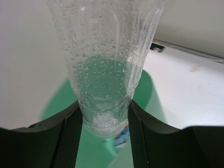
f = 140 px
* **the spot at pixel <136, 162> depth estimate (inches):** 3.6
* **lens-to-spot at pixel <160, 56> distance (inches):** 22.6
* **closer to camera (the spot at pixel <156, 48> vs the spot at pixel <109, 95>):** spot at pixel <109, 95>
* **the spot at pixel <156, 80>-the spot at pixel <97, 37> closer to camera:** spot at pixel <97, 37>
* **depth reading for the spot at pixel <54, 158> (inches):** 2.8
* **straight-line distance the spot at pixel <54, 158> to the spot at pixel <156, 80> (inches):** 19.5
